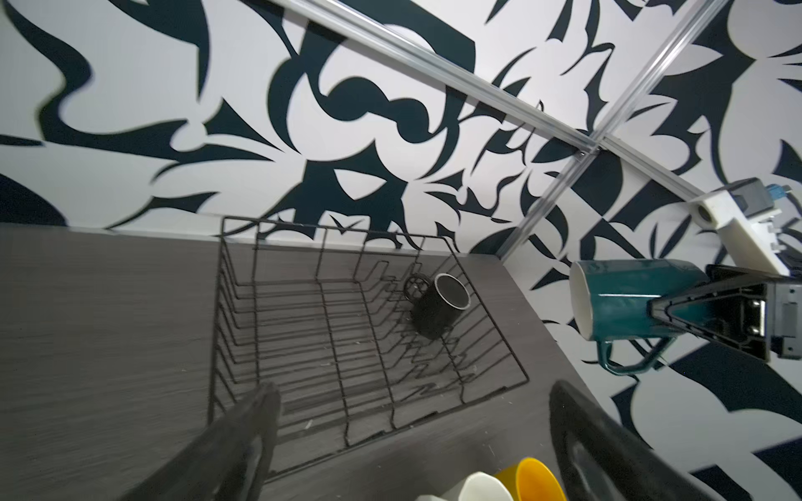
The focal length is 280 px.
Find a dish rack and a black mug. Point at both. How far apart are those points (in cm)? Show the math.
Dish rack: at (313, 329), depth ≈ 48.6 cm
Black mug: at (444, 299), depth ≈ 50.1 cm
Offset across the image ≈ 23.4 cm
Depth offset = 50.1 − 48.6 = 1.5 cm
Distance = √(offset across the image² + depth offset²) = √(23.4² + 1.5²) = 23.4 cm
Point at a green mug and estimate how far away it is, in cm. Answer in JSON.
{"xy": [614, 287], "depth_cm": 28.1}
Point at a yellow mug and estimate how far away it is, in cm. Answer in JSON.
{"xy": [527, 479], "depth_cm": 40.2}
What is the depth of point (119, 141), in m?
0.39
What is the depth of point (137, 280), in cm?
40.9
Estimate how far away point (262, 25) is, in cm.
37.7
